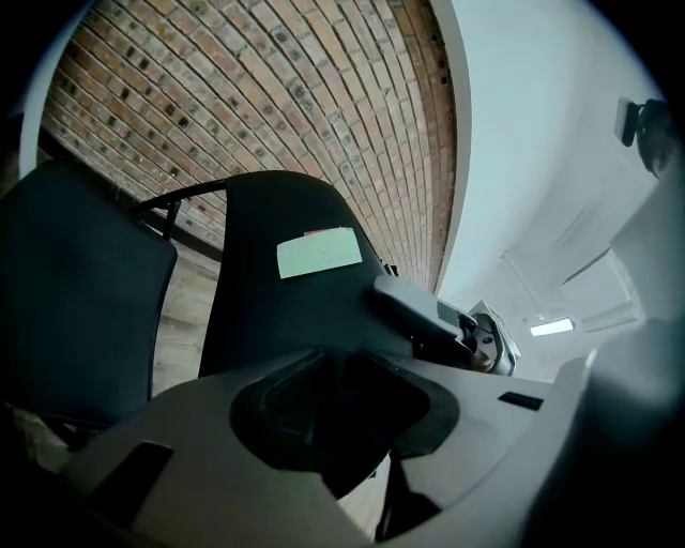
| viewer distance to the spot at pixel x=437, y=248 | 56 inches |
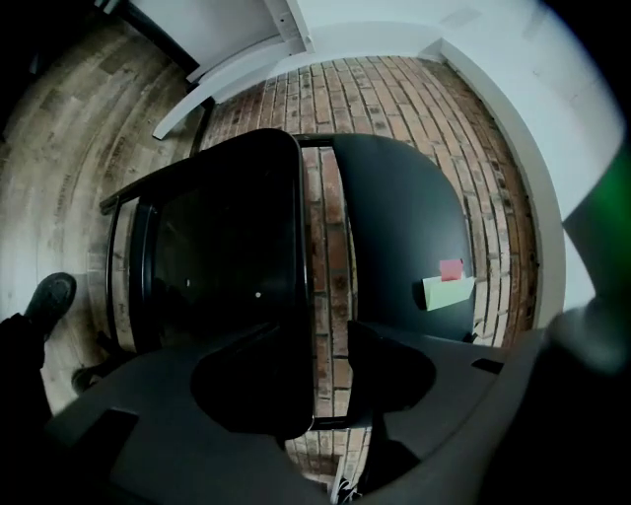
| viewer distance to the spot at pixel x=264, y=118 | 18 inches |
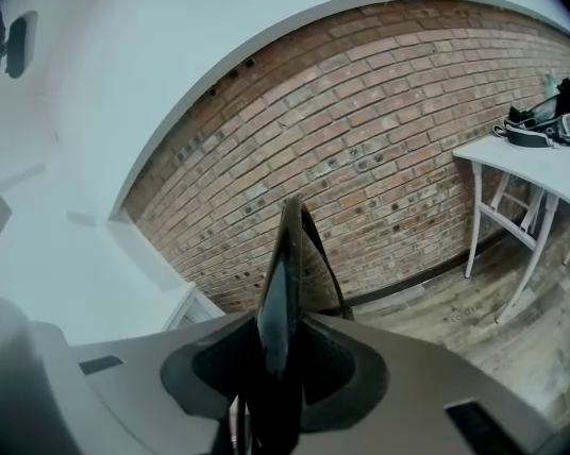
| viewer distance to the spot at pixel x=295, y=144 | 23 inches |
